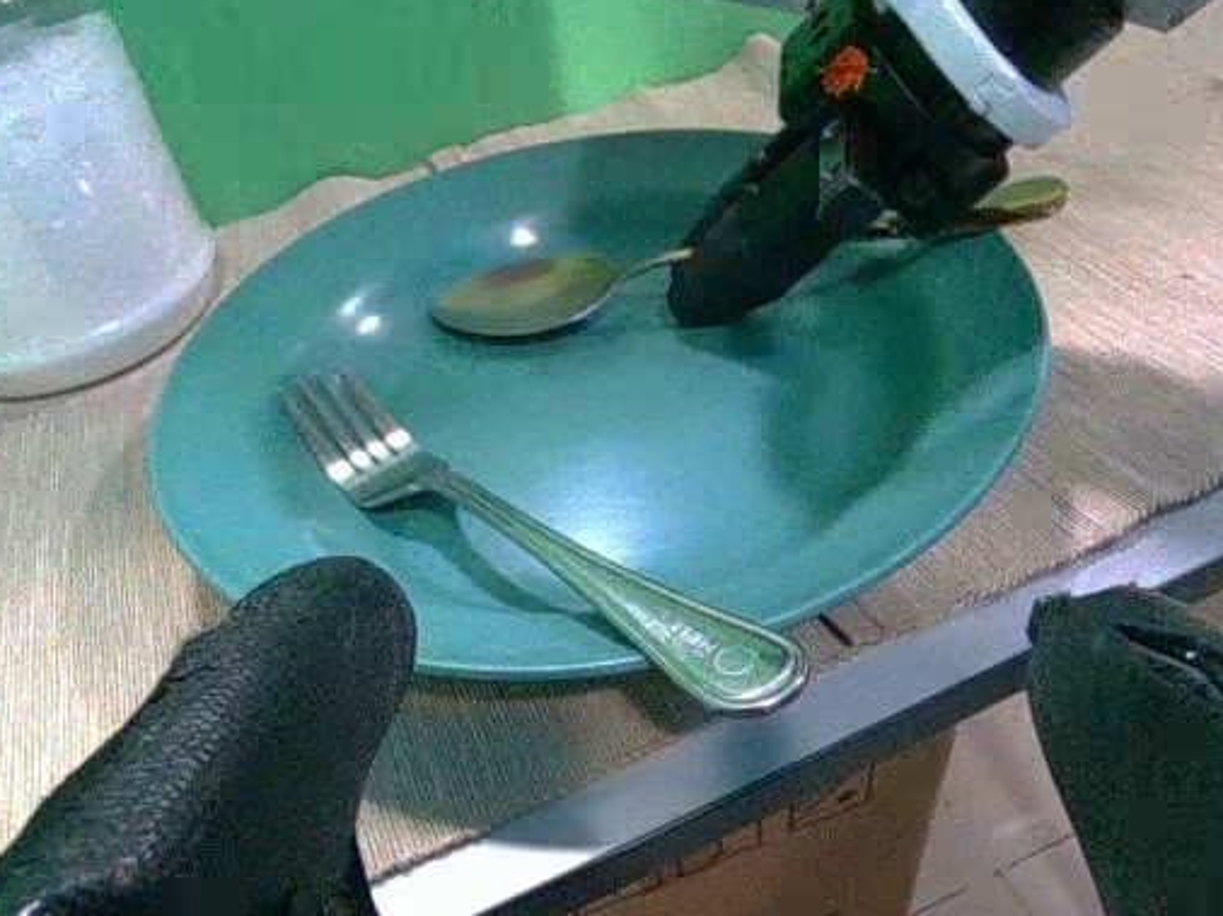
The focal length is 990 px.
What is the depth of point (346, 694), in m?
0.085
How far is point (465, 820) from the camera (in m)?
0.208
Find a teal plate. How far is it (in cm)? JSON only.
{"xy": [822, 470], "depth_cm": 25.2}
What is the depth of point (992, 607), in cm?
22.8
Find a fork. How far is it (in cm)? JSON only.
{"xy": [523, 535], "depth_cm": 21.4}
